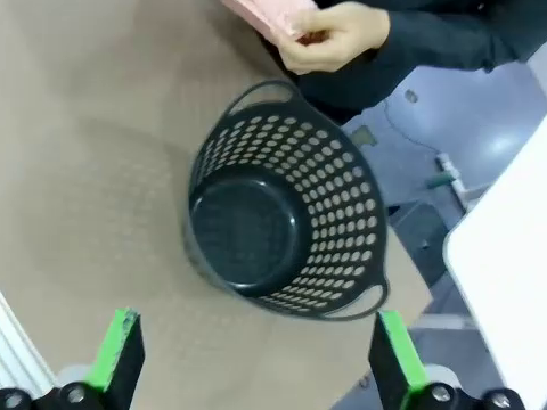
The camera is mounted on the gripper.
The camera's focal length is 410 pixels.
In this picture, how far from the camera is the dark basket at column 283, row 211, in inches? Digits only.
26.1

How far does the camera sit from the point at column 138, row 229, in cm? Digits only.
57.6

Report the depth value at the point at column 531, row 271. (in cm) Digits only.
91.2

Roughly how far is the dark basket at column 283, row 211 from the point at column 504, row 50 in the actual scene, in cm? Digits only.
44.5

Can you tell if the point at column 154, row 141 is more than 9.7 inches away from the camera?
Yes.

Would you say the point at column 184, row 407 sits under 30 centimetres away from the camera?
No.

